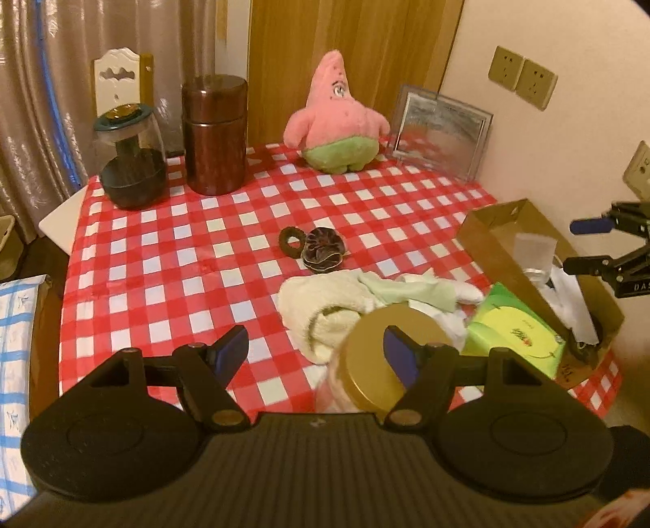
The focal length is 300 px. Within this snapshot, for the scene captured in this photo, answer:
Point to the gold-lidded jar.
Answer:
(380,360)

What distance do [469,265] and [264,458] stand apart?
0.49 m

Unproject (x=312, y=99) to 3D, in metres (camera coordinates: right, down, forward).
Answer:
(-0.008, -0.303, 0.527)

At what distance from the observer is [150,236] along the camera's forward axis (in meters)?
0.42

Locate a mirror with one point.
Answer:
(439, 130)

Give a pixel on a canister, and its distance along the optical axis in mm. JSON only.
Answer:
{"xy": [214, 136], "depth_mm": 424}

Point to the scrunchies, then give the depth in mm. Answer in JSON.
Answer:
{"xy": [313, 246], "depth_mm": 413}

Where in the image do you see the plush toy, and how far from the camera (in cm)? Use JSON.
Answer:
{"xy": [336, 118], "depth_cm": 49.6}

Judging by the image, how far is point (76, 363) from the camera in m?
0.27

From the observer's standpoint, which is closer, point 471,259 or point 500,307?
point 500,307

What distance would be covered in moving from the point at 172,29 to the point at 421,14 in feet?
3.29

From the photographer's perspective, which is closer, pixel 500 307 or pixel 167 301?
pixel 500 307

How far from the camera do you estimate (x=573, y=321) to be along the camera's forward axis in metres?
0.36

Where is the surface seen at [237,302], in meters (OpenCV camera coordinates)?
(-0.100, 0.057, 0.370)

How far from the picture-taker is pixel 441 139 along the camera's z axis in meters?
0.59

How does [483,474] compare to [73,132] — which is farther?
[73,132]

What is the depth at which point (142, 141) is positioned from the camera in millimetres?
400

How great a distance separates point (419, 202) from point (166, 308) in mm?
468

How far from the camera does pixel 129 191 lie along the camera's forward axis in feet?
1.37

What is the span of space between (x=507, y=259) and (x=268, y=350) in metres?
0.36

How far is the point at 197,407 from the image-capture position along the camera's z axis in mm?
61

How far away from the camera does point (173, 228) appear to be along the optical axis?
43.6 cm

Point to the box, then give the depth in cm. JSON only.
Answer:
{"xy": [488, 240], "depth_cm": 42.2}
